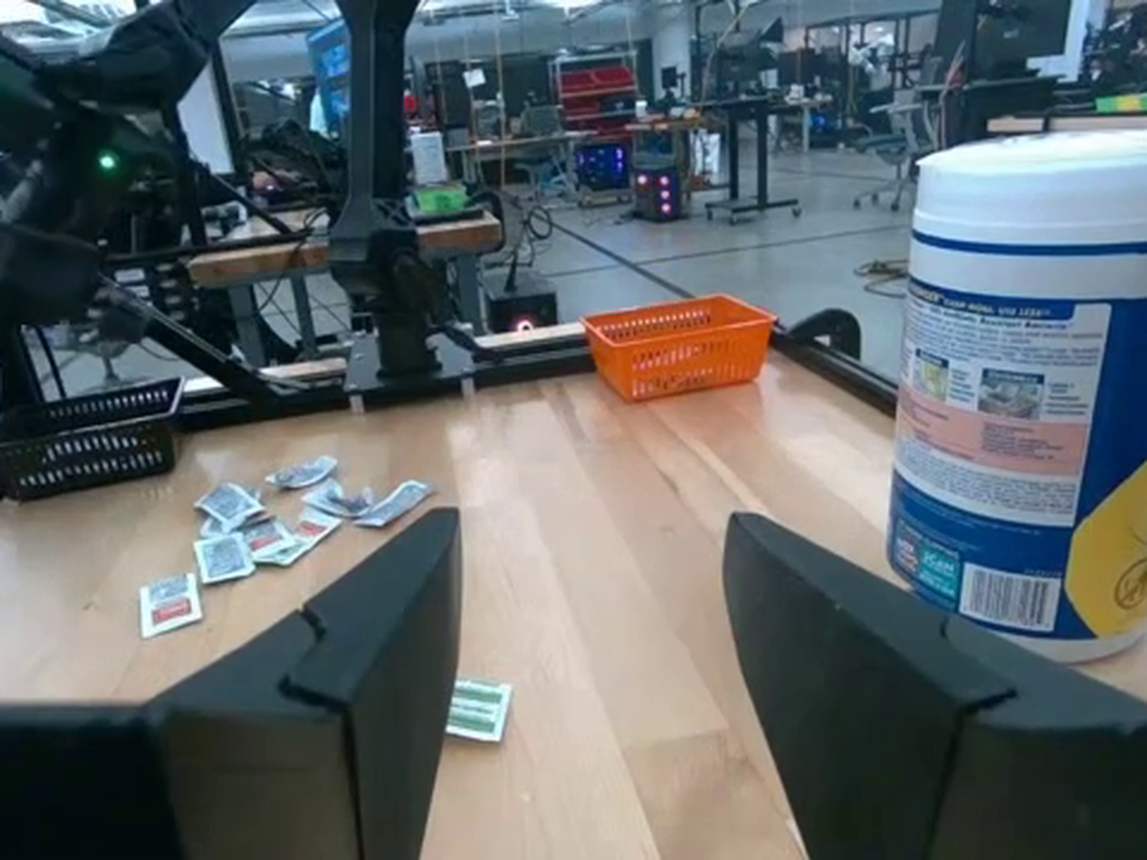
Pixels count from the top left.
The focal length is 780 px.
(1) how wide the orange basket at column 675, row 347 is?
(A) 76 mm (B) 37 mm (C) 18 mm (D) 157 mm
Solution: D
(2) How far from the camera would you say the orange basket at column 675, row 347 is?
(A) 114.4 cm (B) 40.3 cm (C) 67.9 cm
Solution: C
